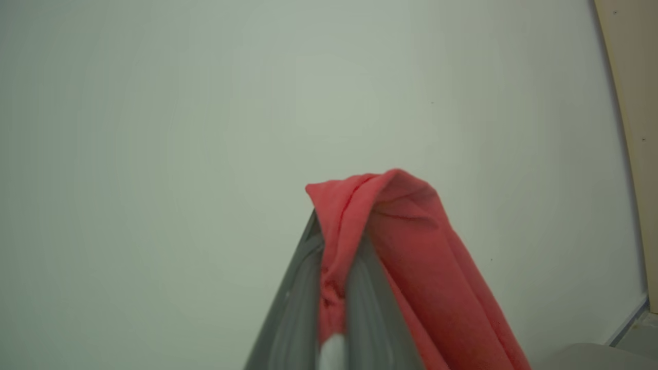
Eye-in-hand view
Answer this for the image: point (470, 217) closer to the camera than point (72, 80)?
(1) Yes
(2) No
2
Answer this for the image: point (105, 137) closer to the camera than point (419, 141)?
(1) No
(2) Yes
2
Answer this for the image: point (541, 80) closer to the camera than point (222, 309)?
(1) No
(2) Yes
1
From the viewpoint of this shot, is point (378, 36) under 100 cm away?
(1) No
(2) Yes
2
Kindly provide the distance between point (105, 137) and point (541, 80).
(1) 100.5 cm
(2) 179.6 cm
1
